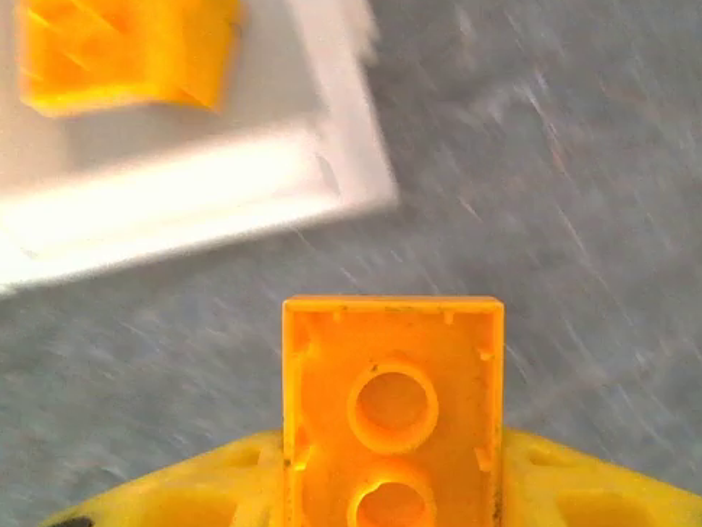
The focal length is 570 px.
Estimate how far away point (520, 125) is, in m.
0.178
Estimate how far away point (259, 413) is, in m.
0.180
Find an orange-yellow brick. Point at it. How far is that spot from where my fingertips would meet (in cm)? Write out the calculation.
Where the fingertips would meet: at (398, 458), depth ≈ 9.3 cm
Orange-yellow brick: at (392, 380), depth ≈ 8.3 cm
Ahead = object depth − fingertip depth = 8.3 − 9.3 = -1.0 cm
Right of the fingertips ≈ -0.1 cm
Down from the fingertips ≈ -1.6 cm
Straight-line distance = √(ahead² + right² + down²) = √((-1.0)² + (-0.1)² + (-1.6)²) = 1.9 cm
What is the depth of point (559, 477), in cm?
7.3
